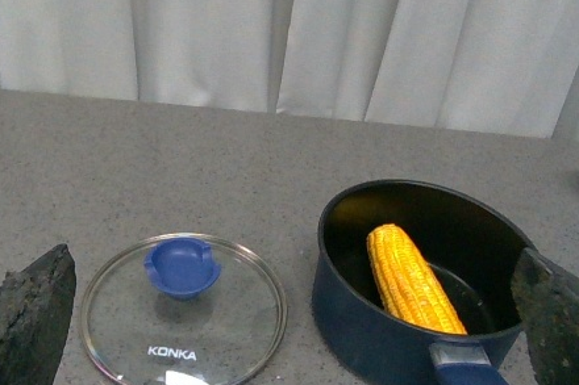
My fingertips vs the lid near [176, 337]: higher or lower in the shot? higher
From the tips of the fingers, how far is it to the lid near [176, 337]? approximately 338mm
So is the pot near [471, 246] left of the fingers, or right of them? right
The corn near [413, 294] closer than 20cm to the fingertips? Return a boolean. false
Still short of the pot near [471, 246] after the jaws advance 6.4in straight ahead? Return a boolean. true
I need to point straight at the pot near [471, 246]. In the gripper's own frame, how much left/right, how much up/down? right by 191mm and down by 220mm
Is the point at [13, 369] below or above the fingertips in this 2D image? below
